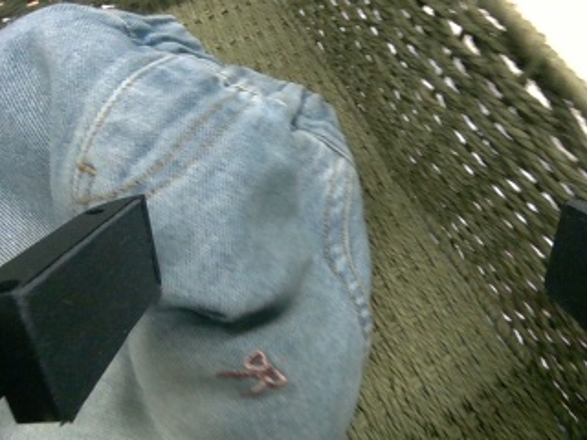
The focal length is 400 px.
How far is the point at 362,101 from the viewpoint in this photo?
0.228m

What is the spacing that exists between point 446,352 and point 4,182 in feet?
0.599

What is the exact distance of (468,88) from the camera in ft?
0.476

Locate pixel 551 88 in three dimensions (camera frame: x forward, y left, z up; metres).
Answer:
(0.112, -0.077, 0.039)

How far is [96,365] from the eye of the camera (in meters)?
0.072

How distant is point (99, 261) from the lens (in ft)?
0.247

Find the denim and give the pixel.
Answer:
[213,184]

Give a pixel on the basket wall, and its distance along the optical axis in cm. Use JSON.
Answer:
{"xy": [488, 138], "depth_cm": 14.7}

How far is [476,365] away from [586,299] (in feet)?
0.435

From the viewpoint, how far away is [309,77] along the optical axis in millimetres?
243

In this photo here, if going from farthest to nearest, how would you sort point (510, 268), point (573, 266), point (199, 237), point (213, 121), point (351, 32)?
point (351, 32) > point (510, 268) > point (213, 121) > point (199, 237) > point (573, 266)

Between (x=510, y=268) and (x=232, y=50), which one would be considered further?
(x=232, y=50)

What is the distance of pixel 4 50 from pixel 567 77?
0.548 feet

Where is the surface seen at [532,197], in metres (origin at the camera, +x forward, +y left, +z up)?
(0.138, -0.087, 0.008)

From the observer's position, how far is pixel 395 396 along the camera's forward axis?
0.178 meters

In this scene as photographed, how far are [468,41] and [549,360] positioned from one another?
0.458 ft

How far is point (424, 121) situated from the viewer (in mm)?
181

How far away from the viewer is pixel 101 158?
3.86 inches

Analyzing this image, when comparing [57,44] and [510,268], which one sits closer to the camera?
[57,44]
